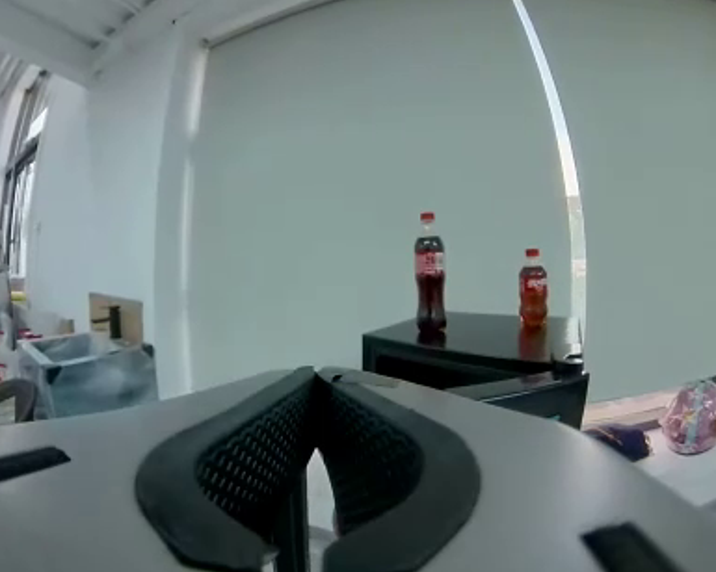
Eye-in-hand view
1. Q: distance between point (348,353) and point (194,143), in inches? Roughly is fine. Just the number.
51
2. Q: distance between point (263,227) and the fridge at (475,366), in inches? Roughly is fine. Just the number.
40
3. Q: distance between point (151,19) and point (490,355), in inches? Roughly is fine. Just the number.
87
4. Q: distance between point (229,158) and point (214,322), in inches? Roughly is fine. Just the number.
32
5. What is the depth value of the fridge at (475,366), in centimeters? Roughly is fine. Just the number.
42
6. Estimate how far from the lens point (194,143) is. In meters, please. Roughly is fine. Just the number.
1.20
